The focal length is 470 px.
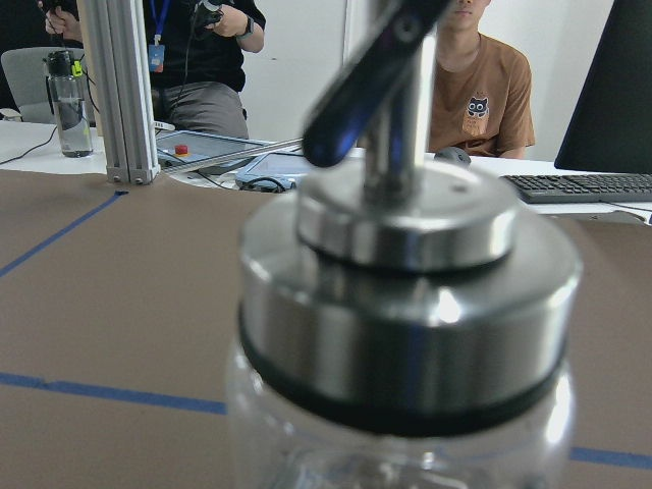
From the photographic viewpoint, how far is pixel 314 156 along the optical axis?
0.584ft

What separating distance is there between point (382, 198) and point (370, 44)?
0.085 meters

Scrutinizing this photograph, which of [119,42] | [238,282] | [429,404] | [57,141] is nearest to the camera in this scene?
[429,404]

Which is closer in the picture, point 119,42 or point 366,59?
point 366,59

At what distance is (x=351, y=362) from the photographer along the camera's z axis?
0.211 meters

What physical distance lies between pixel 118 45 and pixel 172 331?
0.397 meters

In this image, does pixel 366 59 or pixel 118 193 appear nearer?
pixel 366 59

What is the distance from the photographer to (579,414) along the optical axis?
31.6 cm

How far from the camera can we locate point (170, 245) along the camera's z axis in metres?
0.513

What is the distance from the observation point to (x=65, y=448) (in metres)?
0.273

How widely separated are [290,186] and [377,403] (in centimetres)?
70.7

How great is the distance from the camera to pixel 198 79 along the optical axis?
5.198 ft

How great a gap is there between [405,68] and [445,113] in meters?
1.381

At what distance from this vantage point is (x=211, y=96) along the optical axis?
152.8 cm

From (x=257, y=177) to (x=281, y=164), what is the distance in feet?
0.345

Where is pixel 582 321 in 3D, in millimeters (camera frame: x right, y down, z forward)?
(225, 69, 416)

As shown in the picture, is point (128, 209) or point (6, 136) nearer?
point (128, 209)

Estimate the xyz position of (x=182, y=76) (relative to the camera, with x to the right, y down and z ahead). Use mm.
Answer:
(-480, -552, 1564)

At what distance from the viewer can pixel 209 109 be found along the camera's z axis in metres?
1.478

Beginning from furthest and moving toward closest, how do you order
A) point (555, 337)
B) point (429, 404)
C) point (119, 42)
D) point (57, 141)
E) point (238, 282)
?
point (57, 141), point (119, 42), point (238, 282), point (555, 337), point (429, 404)

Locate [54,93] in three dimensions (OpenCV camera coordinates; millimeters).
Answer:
(-620, -341, 1068)

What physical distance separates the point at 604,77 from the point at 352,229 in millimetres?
598

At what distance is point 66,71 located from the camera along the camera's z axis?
3.468ft
